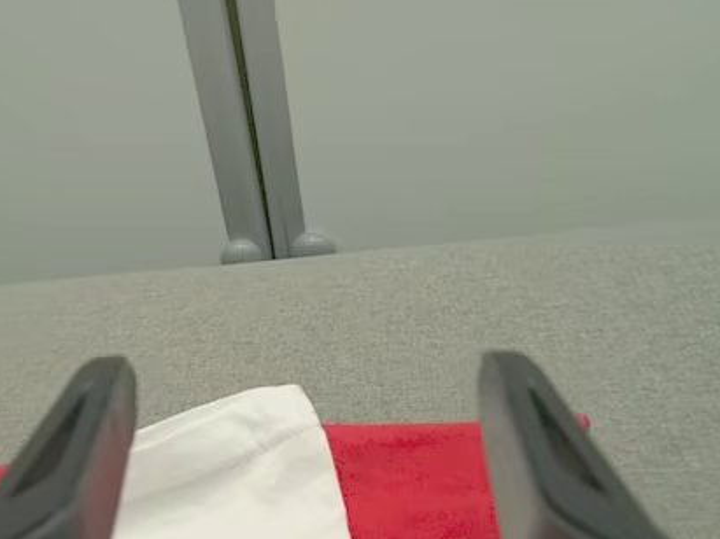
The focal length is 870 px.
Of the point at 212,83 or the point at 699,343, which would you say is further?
the point at 212,83

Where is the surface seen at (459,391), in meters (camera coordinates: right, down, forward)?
(0.041, 0.050, 0.353)

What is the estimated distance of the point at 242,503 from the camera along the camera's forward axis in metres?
0.265

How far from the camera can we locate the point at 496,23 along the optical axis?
2.269ft

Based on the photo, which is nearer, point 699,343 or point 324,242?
point 699,343

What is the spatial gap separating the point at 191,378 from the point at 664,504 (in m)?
0.194

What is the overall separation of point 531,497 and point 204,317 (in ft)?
1.155

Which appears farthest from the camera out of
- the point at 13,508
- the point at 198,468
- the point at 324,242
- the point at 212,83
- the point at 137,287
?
the point at 324,242

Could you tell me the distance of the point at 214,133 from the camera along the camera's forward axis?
29.23 inches

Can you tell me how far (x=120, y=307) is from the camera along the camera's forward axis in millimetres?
449

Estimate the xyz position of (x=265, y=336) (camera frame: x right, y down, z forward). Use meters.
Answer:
(-0.043, 0.032, 0.402)

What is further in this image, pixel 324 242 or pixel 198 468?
pixel 324 242

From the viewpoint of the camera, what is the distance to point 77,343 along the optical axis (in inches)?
16.33

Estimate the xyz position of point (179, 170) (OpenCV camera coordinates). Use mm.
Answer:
(-157, -86, 756)

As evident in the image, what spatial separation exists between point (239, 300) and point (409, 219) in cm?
35.8

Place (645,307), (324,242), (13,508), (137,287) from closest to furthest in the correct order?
1. (13,508)
2. (645,307)
3. (137,287)
4. (324,242)

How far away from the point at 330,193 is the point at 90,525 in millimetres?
687

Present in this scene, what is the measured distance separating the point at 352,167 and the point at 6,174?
31.1 centimetres

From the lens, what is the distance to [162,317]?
0.433 meters

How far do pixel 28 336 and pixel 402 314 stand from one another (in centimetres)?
18.8

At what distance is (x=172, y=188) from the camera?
0.765m

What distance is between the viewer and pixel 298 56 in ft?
2.322

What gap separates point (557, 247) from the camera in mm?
471
